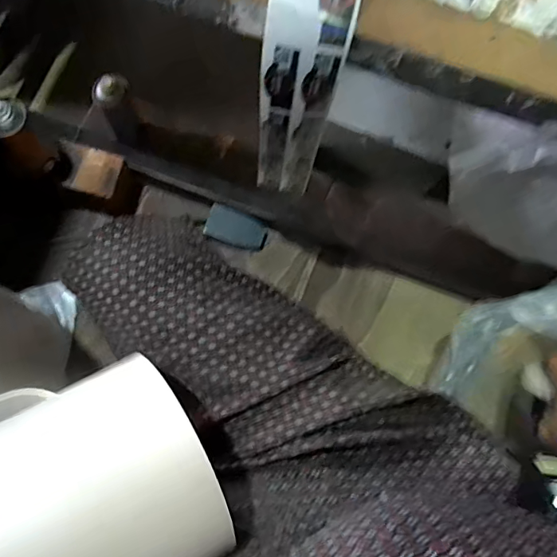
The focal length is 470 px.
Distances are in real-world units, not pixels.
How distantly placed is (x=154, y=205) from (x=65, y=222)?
19.8 cm

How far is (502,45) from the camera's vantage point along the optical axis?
1.233 ft

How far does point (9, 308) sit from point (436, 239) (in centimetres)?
70.9

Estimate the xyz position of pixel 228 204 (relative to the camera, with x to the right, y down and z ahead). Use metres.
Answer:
(-0.095, -0.136, 0.848)

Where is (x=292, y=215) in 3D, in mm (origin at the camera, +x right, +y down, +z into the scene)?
(21, -117, 869)

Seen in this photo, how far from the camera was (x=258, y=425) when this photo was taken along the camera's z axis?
0.395m

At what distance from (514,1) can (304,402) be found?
0.354 m

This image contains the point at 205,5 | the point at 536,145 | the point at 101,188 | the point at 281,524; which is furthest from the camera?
the point at 101,188

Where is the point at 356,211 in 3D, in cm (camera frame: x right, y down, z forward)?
(13.9, -12.4, 88.3)

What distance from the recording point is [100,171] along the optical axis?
0.765 m

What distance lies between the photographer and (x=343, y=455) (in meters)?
0.402

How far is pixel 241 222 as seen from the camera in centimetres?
86.9

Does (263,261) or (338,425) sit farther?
(263,261)

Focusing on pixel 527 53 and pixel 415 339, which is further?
pixel 415 339

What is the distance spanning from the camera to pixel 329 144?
92.8cm

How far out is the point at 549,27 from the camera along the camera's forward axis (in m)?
0.376

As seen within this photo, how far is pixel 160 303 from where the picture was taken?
398 millimetres

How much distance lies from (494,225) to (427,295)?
0.552 feet

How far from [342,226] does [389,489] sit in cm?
57.9

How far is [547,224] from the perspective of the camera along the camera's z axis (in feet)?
2.395

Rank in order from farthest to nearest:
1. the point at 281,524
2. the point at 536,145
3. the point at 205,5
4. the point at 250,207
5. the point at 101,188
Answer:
the point at 250,207
the point at 101,188
the point at 536,145
the point at 205,5
the point at 281,524

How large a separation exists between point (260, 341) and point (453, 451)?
7.05 inches

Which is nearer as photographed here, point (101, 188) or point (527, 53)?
point (527, 53)
